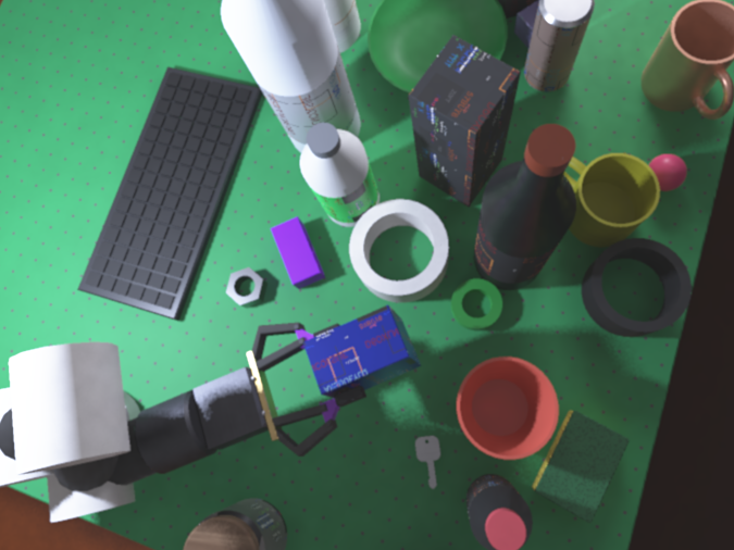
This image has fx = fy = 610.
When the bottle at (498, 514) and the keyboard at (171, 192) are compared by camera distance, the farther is the keyboard.
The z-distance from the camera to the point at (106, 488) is 57.1 cm.
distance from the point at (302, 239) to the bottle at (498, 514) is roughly 35.4 cm
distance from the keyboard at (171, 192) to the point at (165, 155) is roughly 4.9 cm
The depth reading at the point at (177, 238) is 71.9 cm.
